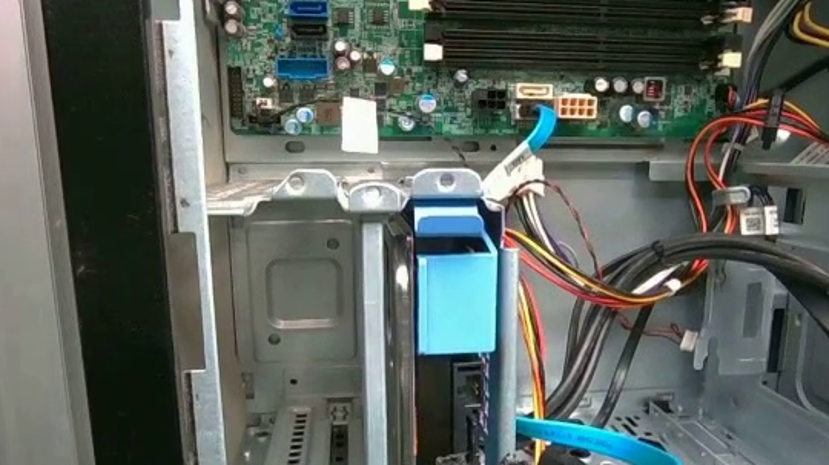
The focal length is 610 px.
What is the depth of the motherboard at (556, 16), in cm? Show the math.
Real size ≈ 24.0 cm
Edges: (218, 16), (743, 16)
Size in pixels = 743 - 218 = 525 px
Distance from the camera = focal length * real size / size in pixels = 610 * 24.0 / 525 = 27.9 cm
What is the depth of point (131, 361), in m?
0.131
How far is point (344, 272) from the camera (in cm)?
31.1
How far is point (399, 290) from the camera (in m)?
0.164
